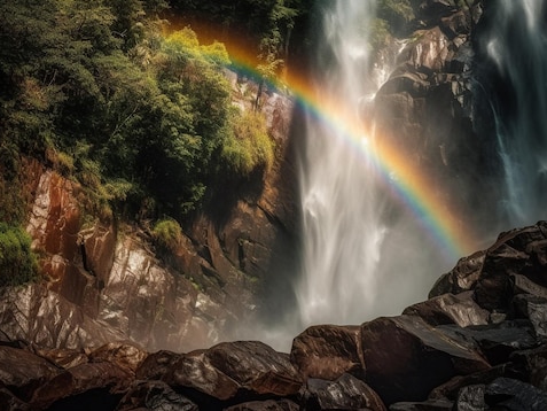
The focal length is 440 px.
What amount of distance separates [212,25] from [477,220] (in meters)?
17.0

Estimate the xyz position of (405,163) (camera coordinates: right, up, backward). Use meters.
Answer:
(7.38, 2.35, -25.36)

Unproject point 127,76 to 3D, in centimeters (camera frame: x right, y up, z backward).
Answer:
(-457, 405, -1367)

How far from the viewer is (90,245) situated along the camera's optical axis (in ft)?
40.3

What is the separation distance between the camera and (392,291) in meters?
22.9

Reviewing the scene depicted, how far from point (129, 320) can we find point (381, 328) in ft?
23.7

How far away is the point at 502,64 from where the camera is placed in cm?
2416

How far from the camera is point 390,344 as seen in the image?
9782 millimetres

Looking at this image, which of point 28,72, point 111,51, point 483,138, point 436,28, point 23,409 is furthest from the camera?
point 436,28

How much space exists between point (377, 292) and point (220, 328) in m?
9.58

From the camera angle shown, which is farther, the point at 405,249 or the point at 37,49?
the point at 405,249

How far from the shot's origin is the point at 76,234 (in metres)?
12.0

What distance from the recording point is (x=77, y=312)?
1087 cm

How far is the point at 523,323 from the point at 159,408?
8.38m

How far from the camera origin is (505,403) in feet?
23.8

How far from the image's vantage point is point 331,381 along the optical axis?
8915 millimetres

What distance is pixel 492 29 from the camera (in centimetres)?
2506

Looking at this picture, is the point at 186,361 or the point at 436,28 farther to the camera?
the point at 436,28

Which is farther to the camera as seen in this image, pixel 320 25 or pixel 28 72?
pixel 320 25

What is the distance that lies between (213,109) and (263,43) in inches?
319

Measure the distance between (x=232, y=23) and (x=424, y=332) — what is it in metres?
18.4

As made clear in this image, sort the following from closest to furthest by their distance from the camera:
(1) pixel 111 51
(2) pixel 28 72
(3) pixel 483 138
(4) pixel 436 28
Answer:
(2) pixel 28 72, (1) pixel 111 51, (3) pixel 483 138, (4) pixel 436 28

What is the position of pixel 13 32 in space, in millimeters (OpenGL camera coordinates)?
(-6505, 4313, -10730)
